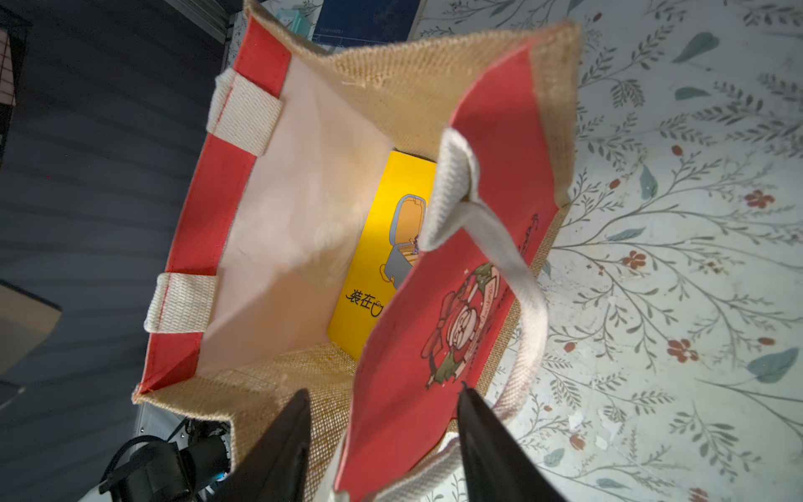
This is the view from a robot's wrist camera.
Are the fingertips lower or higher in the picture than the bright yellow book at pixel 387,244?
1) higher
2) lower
2

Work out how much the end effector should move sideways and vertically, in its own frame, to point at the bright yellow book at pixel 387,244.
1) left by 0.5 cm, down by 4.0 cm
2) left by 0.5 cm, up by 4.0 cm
1

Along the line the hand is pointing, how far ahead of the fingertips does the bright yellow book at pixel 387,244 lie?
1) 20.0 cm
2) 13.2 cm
1

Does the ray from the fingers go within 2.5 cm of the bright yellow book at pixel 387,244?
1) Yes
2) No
2

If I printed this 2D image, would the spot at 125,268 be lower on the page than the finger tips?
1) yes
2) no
2

